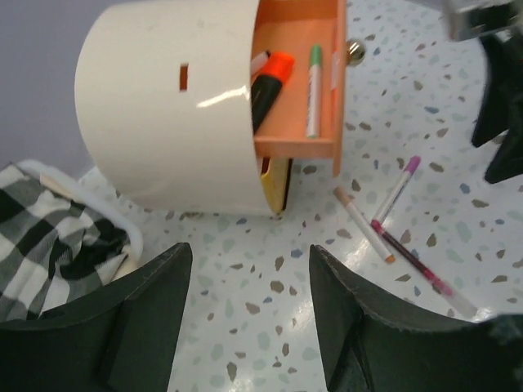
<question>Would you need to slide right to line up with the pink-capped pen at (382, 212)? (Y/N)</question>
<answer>Y</answer>
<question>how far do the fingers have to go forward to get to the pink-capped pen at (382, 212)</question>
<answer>7.3 in.</answer>
